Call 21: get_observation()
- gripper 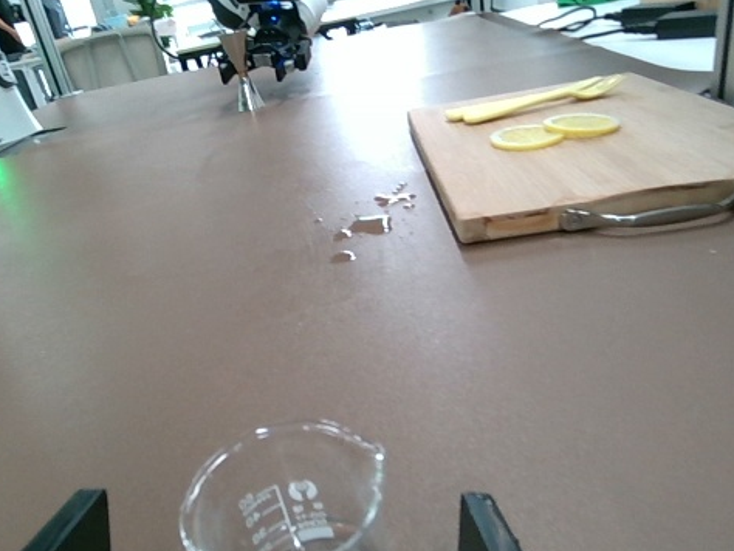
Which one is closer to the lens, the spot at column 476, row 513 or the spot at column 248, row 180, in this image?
That's the spot at column 476, row 513.
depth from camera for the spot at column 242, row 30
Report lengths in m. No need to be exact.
Roughly 0.95 m.
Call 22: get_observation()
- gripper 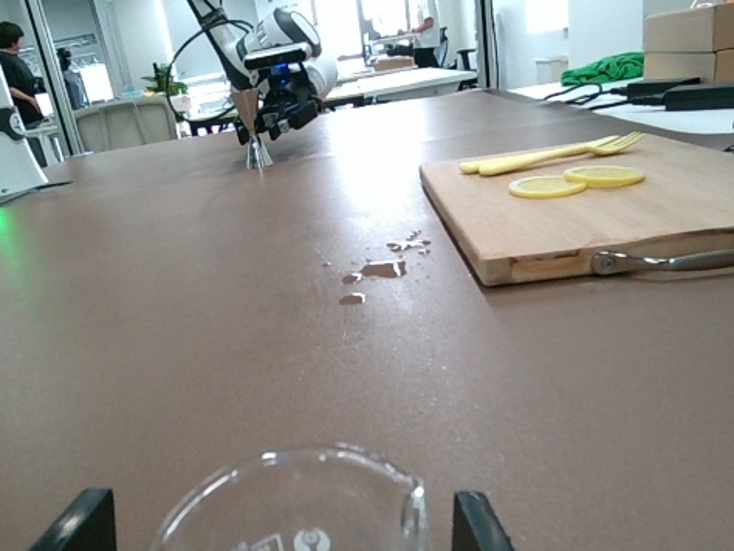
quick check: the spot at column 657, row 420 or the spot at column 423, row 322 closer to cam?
It looks like the spot at column 657, row 420 is nearer.
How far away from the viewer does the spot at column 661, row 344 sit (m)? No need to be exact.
It's roughly 0.27 m from the lens.
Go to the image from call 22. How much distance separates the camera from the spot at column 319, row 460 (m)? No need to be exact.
0.21 m, roughly.
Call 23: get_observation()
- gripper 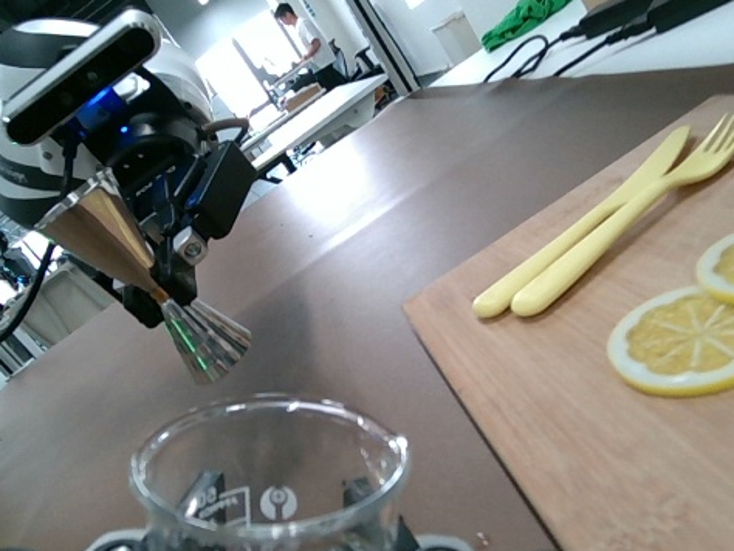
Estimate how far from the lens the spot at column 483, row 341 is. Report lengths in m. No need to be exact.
0.30 m, roughly.
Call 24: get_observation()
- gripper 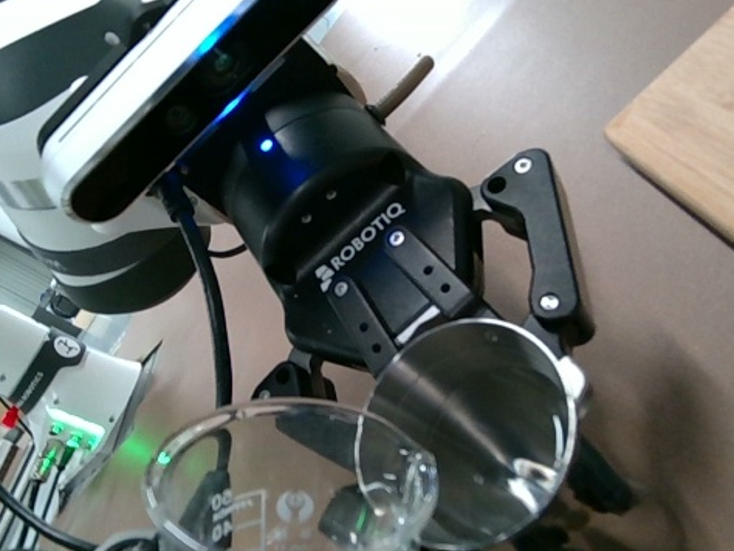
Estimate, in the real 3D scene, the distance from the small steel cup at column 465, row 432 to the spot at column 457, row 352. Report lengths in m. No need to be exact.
Roughly 0.02 m in a straight line.
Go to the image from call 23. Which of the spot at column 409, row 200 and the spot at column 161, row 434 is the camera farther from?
The spot at column 409, row 200 lies farther out.
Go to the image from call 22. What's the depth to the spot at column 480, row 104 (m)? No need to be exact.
Close to 1.36 m.
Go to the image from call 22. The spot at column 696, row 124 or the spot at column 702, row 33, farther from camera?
The spot at column 702, row 33 lies farther out.
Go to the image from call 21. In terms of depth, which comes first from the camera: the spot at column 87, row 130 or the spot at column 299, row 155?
The closer one is the spot at column 299, row 155.
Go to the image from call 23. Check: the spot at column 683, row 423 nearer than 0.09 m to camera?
No
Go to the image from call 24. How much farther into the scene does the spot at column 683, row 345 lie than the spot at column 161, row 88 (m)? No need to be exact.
I'd say 0.09 m.
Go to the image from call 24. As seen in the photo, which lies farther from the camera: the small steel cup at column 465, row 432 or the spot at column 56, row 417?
The spot at column 56, row 417 lies farther out.
